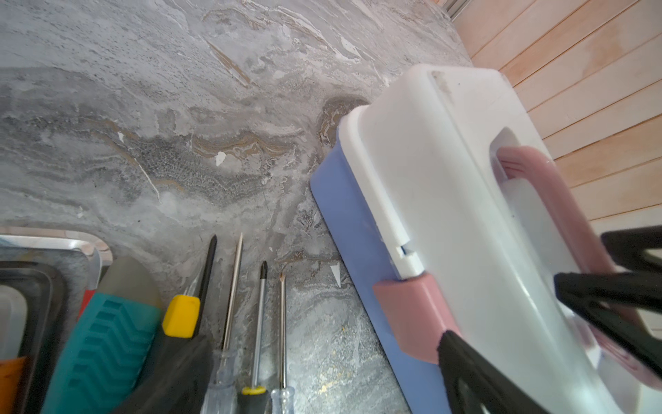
Prompt: closest to cam between the spot at pixel <211, 134> and the spot at pixel <106, 311>?
Response: spot at pixel <106, 311>

Prompt: Judging from the image, how far is the spot at pixel <211, 134> from the spot at pixel <193, 67>? Answer in cm.
Response: 6.2

Prompt: Distance from the spot at pixel <585, 381> to the spot at pixel <161, 95>? Answer in cm.
Response: 30.0

Prompt: How much extra depth does the spot at pixel <161, 95> have over the spot at pixel <585, 381>? Answer in cm.
Response: 7.6

Prompt: Work out how far the spot at pixel <256, 350> is from the camera's viewpoint. Answer in cm.
Response: 15.3

Prompt: From this vantage point, how far off is the spot at pixel <68, 205>? Answer in cm.
Response: 13.5

Prompt: What's the as-the-crow-flies distance from the spot at pixel <256, 350> to the spot at pixel <68, 205>? Answer in cm.
Response: 13.8

